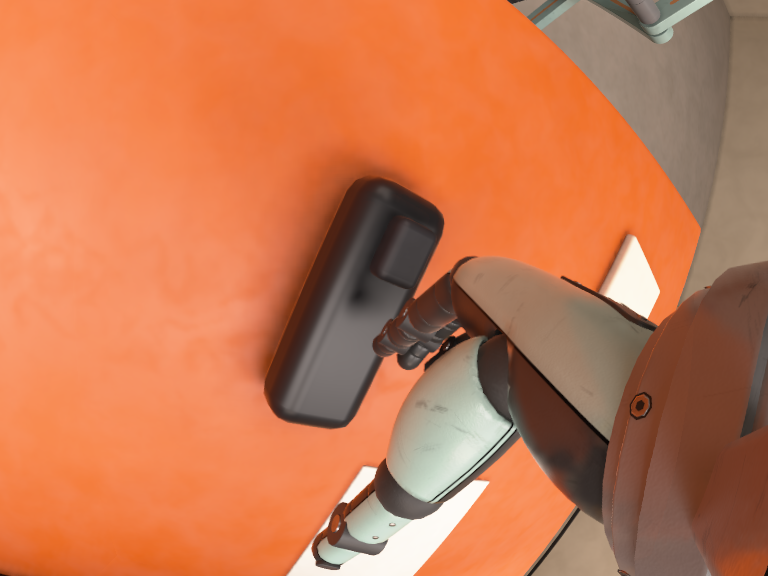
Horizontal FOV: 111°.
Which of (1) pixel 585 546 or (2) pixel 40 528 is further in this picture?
(1) pixel 585 546

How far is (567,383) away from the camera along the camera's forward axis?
63 mm

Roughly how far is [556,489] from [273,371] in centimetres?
61.6

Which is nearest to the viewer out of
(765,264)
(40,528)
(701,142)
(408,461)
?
(765,264)

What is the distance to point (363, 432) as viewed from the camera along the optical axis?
13.60 inches

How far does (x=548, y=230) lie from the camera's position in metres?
0.378

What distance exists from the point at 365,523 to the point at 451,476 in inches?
1.52

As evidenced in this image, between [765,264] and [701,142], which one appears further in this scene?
[701,142]

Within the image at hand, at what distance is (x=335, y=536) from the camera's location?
11.5 centimetres

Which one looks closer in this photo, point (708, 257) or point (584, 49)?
point (584, 49)

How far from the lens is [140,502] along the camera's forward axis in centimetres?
26.1

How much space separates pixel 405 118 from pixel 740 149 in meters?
3.936

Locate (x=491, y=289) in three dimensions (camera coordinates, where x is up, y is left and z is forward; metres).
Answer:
(0.000, -0.029, 0.103)

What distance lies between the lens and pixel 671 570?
30 millimetres

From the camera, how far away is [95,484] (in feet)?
0.778

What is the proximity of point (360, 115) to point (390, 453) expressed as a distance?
22.6cm

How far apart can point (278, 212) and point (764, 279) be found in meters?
0.253

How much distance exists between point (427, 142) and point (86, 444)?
0.354 metres

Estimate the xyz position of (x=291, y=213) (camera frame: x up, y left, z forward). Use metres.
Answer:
(0.050, 0.062, 0.256)

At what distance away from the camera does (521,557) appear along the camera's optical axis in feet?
2.229

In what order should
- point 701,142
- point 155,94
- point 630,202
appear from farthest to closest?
point 701,142
point 630,202
point 155,94

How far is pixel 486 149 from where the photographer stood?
31.2cm

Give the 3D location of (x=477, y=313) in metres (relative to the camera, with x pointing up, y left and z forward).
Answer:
(-0.007, -0.025, 0.105)
